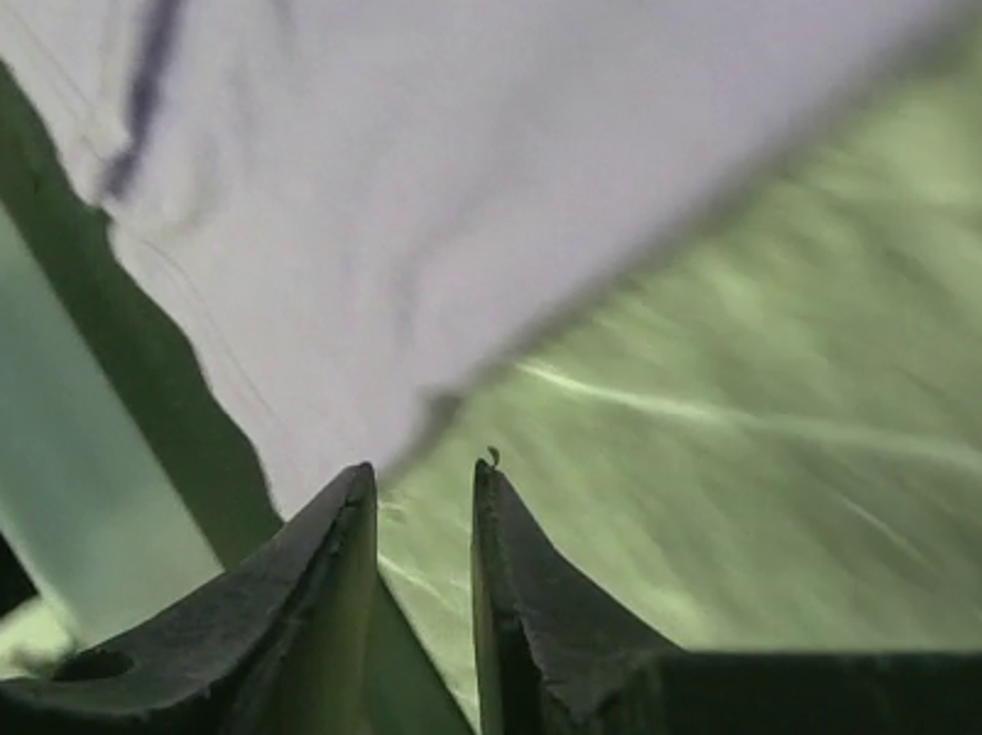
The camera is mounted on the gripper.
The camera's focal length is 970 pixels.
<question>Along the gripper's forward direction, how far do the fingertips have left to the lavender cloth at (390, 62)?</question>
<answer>3.3in in the pointing direction.</answer>
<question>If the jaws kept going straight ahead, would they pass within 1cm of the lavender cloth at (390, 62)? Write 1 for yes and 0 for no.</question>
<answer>0</answer>
